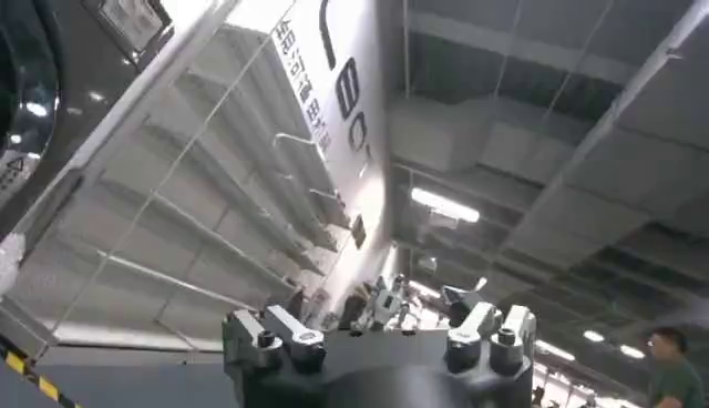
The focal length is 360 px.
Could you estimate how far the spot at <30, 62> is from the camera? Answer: 59.3 centimeters
